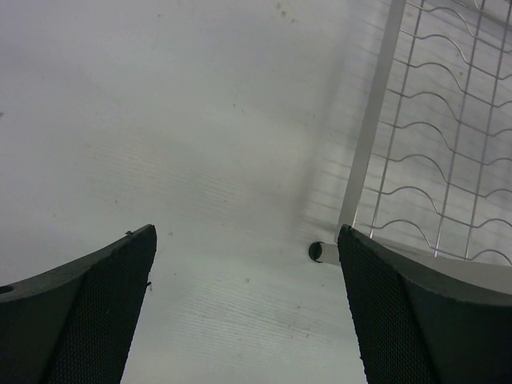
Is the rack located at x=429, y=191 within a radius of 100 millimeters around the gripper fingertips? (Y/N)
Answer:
N
